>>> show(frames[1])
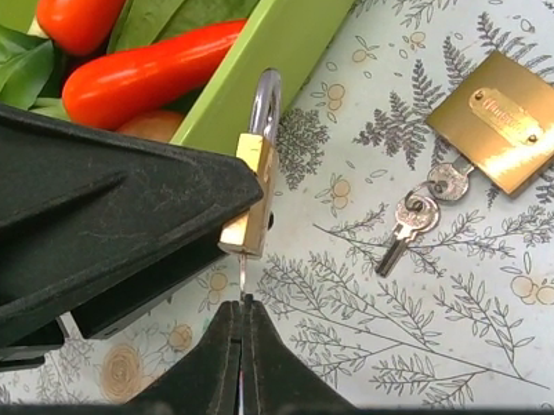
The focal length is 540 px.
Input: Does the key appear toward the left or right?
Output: right
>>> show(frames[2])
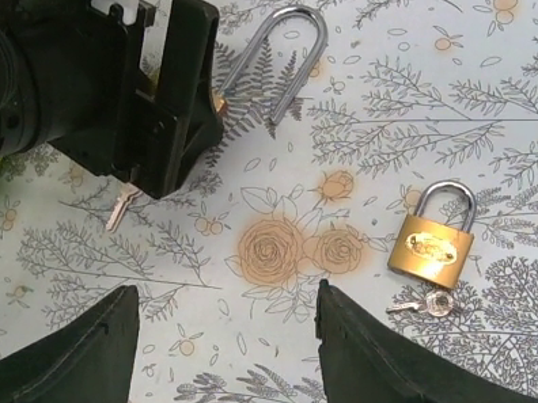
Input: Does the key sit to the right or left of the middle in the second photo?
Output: left
